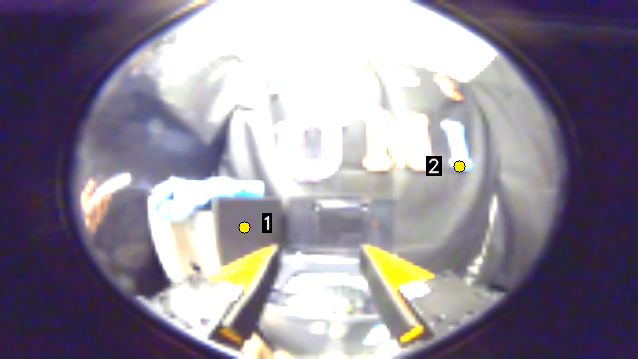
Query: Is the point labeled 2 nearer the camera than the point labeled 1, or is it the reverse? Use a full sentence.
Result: When the point labeled 2 and the point labeled 1 are compared by distance to the camera, the closer is the point labeled 1.
